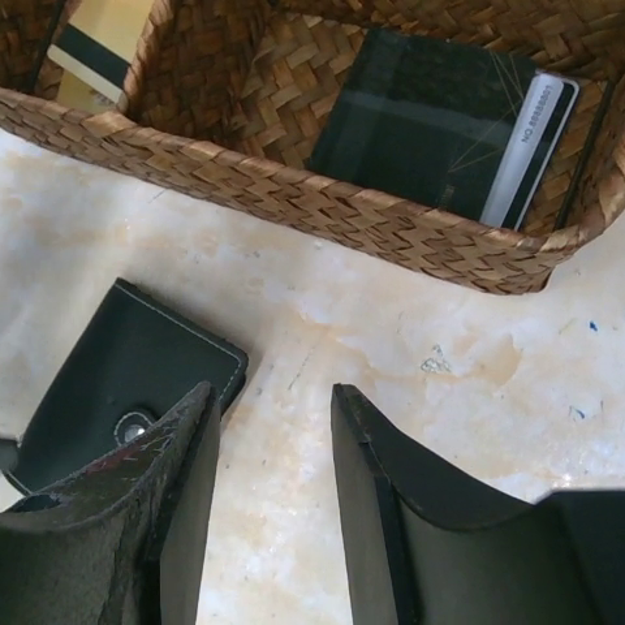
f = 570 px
Operator: my fingertips and the wicker tray at x=236, y=77, less than 300 millimeters apart?
Robot: Yes.
Operator: The card holder at x=143, y=354: left or right of the hand?
Robot: Left.
Operator: How far is the card holder at x=143, y=354 from me, looking through this camera in mm?
Robot: Approximately 244 millimeters.
